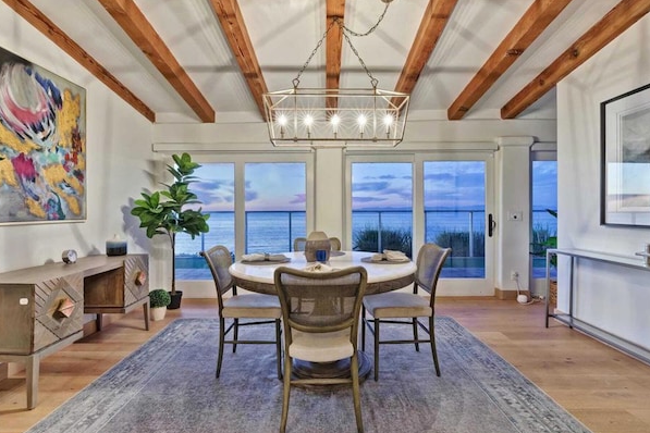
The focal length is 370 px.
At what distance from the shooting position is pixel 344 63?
3.56m

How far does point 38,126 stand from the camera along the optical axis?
2743mm

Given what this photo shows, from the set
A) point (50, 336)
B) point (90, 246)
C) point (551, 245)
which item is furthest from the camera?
point (551, 245)

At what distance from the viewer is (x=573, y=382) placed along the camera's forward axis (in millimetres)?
2436

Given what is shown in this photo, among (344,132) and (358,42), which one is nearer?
(358,42)

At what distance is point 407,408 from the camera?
2.12 metres

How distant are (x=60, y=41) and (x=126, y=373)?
2623 millimetres

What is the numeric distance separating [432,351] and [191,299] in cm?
330

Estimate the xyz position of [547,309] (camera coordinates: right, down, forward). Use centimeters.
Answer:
(211, 88, 351)

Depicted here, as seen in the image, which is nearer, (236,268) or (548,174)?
(236,268)

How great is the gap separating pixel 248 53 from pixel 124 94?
5.40 ft

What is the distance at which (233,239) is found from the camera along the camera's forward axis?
15.8 feet

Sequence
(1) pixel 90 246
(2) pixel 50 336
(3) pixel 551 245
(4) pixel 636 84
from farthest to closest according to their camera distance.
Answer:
(3) pixel 551 245
(1) pixel 90 246
(4) pixel 636 84
(2) pixel 50 336

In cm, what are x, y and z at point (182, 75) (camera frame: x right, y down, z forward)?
(-139, -138, 356)

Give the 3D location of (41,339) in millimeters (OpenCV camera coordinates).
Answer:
(-1677, 731, 2183)

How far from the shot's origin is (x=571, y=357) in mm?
2839

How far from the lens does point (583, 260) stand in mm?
3525

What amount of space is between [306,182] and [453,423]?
11.0ft

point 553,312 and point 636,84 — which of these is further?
point 553,312

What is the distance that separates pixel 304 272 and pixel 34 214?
233 centimetres

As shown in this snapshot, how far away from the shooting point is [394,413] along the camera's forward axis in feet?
6.79

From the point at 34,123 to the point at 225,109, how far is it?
85.8 inches

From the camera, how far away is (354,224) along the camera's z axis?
4.85 meters
